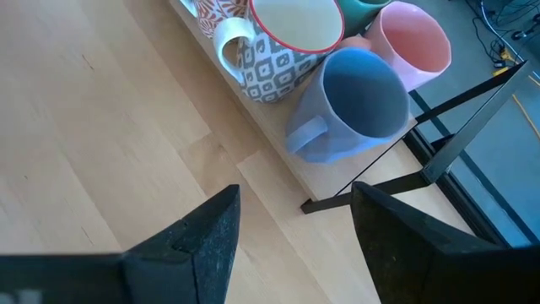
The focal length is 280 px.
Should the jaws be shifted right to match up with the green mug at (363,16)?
yes

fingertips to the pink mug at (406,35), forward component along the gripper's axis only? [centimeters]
23.3 cm

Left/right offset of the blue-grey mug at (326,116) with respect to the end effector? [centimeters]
right by 3.3 cm

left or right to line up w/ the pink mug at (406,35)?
right

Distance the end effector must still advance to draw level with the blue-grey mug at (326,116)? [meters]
0.121 m

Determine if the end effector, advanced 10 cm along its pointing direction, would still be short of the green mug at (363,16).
yes

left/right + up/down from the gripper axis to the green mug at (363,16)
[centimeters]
right by 8.3 cm and up by 8.8 cm

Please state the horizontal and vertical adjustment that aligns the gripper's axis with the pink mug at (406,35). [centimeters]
right by 13.8 cm and up by 7.2 cm

